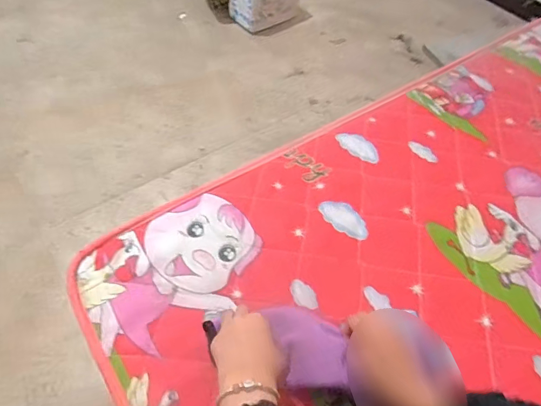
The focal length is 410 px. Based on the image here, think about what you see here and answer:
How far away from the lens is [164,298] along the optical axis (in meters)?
0.571

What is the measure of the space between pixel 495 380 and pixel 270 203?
1.250ft

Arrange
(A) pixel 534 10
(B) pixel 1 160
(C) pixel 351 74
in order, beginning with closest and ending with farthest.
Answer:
(B) pixel 1 160
(C) pixel 351 74
(A) pixel 534 10

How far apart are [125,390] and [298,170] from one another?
0.410 metres

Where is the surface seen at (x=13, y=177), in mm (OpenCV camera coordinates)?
(-724, -72, 1143)

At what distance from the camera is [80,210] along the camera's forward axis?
1110 millimetres

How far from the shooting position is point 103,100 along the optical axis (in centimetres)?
132.2

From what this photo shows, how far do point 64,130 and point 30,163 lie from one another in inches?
5.59

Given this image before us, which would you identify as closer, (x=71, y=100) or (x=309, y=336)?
(x=309, y=336)

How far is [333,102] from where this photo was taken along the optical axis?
145.1cm

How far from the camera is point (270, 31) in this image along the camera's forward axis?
5.224 feet

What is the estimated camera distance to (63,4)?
155.2 cm

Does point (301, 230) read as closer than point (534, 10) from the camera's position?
Yes

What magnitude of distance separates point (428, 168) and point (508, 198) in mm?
138

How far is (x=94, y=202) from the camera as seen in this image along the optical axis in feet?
3.712

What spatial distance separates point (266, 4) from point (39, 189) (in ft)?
3.343

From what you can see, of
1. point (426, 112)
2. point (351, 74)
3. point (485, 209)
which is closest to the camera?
point (485, 209)

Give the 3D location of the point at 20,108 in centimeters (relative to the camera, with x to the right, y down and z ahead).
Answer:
(-78.3, -29.5, 126.6)

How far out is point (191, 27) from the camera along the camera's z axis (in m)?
1.601

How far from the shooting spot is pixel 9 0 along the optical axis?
5.028 feet

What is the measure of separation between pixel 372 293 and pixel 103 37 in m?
1.377

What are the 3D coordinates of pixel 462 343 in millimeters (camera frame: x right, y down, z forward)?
(255, 186, 564)
